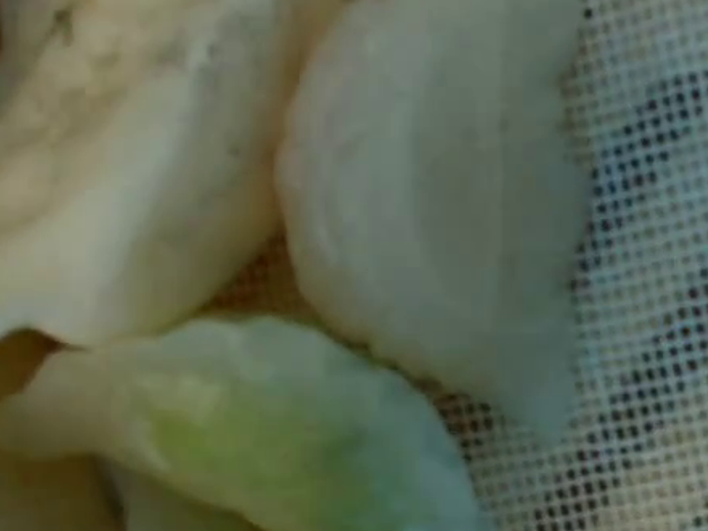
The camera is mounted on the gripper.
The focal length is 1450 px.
[request] Report the depth value at the surface at (129, 517). Give it in centimetres.
[reply] ~15.0 centimeters
[request] How far apart are the surface at (568, 21) and the surface at (129, 517) in real space, point to point? Give it in centimetres.
[reply] ~6.7 centimeters
[request] Taking 19 centimeters as the threshold, is the surface at (423, 95) beyond it from the camera? Yes or no?
[reply] no
[request] From this vantage point, how far off is the surface at (192, 306)? Give it in centimetres.
[reply] ~14.7 centimeters
[request] Need depth of the surface at (248, 282) from the camera. Give it in centimetres.
[reply] ~15.4 centimeters
[request] From the surface at (423, 95), how far is the surface at (248, 282)? Give it in centimetres.
[reply] ~2.9 centimeters
[request] How far is the surface at (568, 21) from me, looking through this camera? Give it in centimetres.
[reply] ~14.5 centimeters
[request] the depth at the surface at (263, 526)? Give it in centimetres.
[reply] ~14.5 centimeters
